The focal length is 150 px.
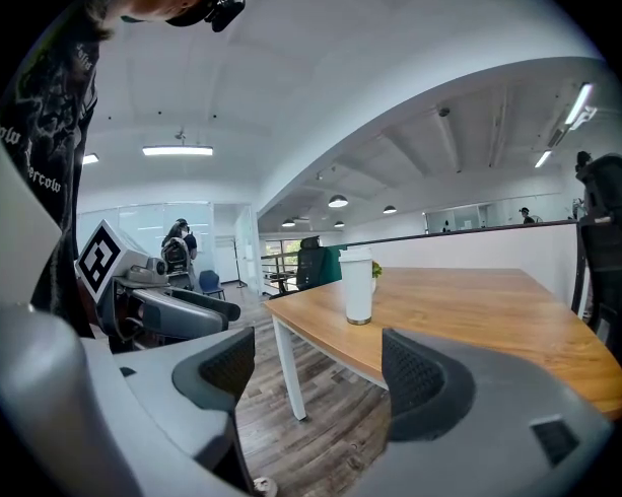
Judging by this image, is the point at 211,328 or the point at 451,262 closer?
the point at 211,328

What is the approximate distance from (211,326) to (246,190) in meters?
4.22

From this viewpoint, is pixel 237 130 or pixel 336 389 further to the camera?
pixel 237 130

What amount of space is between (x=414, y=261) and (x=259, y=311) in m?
2.56

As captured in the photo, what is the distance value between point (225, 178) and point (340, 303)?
4.08 m

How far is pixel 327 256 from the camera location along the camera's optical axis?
185.3cm

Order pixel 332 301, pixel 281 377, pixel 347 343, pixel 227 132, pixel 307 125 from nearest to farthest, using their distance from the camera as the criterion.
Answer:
pixel 347 343
pixel 332 301
pixel 281 377
pixel 307 125
pixel 227 132

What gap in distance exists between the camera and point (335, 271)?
1.75 m

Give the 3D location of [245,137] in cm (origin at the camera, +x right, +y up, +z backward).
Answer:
(-135.6, 229.5, -264.2)

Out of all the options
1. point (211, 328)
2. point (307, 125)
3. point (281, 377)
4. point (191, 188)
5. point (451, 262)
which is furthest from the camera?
point (191, 188)

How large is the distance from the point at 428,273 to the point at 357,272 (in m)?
0.74

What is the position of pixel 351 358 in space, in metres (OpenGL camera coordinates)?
(0.078, -0.211, -0.250)

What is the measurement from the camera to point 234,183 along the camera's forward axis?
350.2cm

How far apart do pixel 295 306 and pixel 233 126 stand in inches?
131.40

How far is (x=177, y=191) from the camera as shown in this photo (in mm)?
2668

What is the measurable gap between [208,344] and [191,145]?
318.3 cm

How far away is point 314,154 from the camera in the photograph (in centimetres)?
194.0

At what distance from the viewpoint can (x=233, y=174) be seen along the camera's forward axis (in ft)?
11.40

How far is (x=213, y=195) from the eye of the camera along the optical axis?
319.9cm

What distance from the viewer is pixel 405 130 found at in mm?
2713

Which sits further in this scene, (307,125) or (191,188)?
(191,188)

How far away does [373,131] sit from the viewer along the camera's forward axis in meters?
1.35

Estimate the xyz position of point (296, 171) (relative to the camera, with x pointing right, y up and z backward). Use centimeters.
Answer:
(-22.8, 122.6, -230.8)
